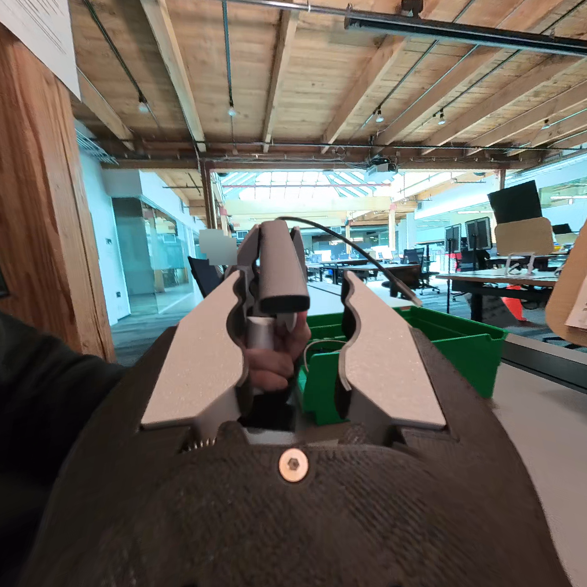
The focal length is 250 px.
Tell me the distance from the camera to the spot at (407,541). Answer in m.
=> 0.04
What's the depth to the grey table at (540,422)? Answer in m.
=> 0.30
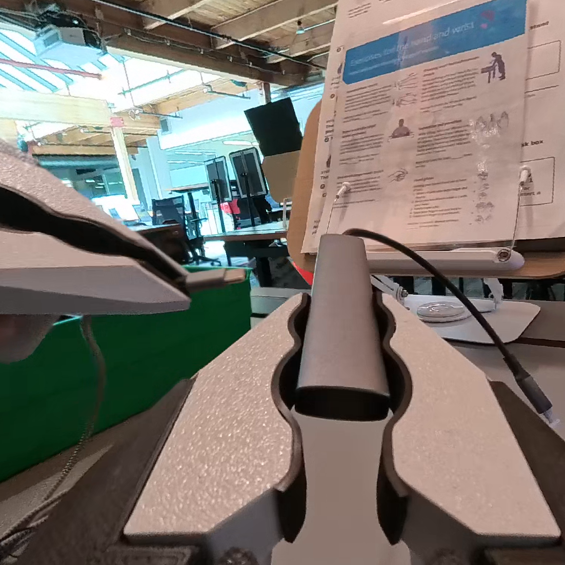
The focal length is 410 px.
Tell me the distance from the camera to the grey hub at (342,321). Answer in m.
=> 0.11
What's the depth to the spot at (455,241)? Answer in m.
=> 0.39
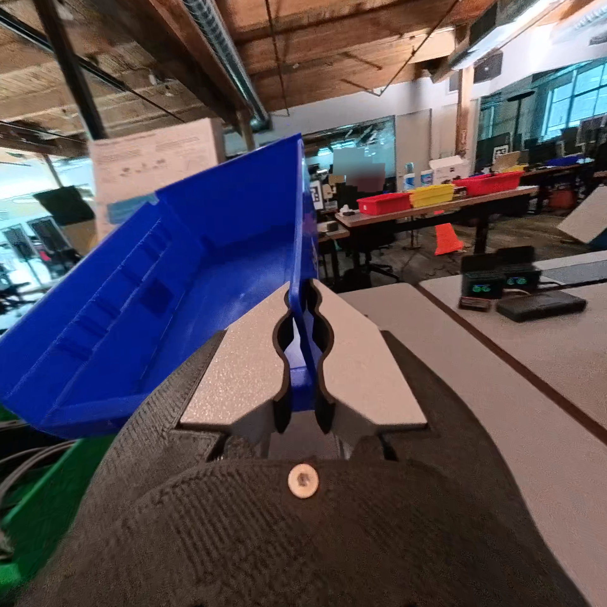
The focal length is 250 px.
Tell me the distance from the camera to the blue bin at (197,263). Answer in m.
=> 0.37
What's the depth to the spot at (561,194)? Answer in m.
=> 4.04
